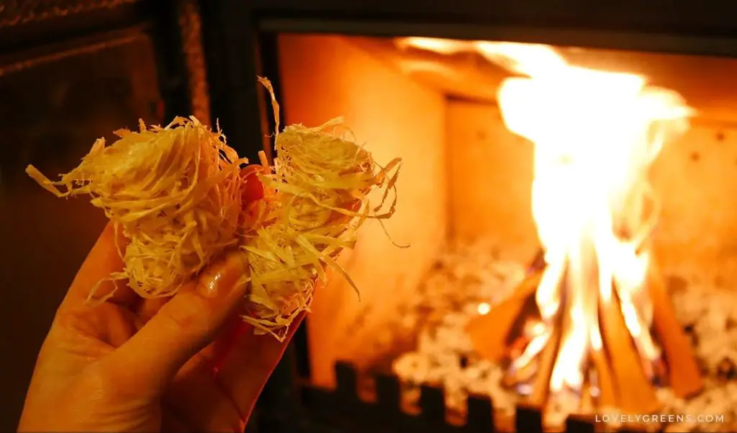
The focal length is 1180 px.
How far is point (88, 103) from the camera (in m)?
1.155
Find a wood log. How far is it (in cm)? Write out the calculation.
Position in the image: (674, 340)
Opposite edges: (651, 264), (689, 396)
Size in the image = sqrt((689 - 651)^2 + (396 - 264)^2) = 137 px
Physical size: about 16.0 cm
Depth = focal length * physical size / size in the image = 1180 * 16.0 / 137 = 137.8 cm
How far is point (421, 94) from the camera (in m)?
1.527
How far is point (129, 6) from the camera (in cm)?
119.3
